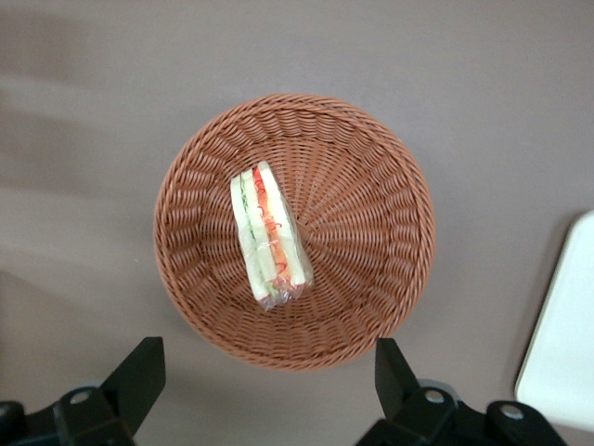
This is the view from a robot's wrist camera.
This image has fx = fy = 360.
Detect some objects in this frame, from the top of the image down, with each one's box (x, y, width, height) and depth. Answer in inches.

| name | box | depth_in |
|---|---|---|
| brown wicker basket | [155, 95, 279, 275] | 15.9 |
| wrapped sandwich | [230, 162, 83, 147] | 12.2 |
| white plastic tray | [516, 211, 78, 220] | 17.6 |

